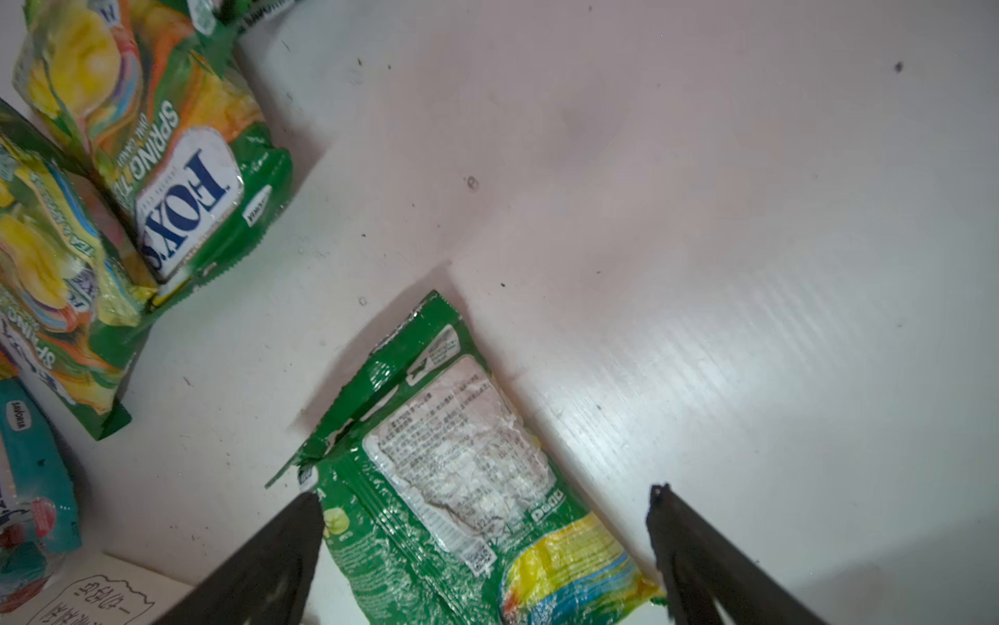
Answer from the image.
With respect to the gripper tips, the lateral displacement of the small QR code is 0.2 centimetres right.
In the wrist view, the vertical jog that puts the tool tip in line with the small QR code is 6.5 centimetres down.
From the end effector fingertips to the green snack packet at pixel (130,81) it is 22.6 centimetres.
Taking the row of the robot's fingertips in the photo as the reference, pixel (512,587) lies below it.
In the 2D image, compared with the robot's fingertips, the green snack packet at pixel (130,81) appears higher.
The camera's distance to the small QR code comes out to 14.7 centimetres.
